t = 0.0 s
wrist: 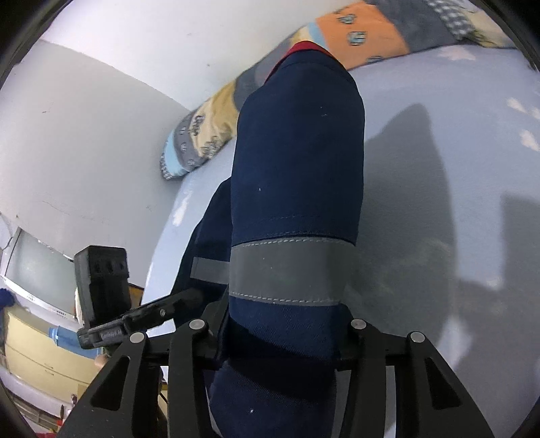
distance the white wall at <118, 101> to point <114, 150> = 365 millimeters.
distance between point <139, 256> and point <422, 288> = 1078 millimeters.
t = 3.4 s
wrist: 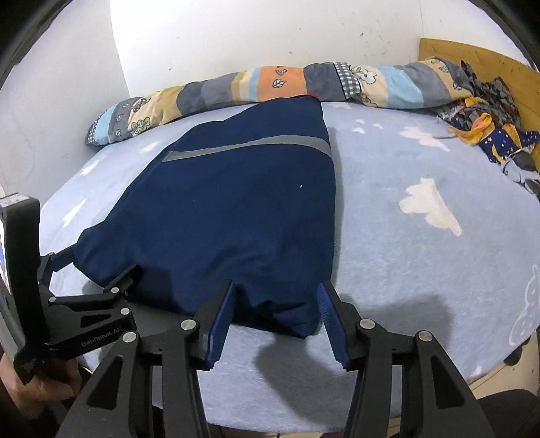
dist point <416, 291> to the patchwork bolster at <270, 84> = 697 millimeters.
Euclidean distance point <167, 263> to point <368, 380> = 165 millimeters.
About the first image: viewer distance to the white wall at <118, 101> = 806 millimeters.
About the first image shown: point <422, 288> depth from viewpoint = 149 millimeters.
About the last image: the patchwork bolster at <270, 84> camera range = 569 millimeters.
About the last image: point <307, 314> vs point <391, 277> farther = Point <391, 277>.
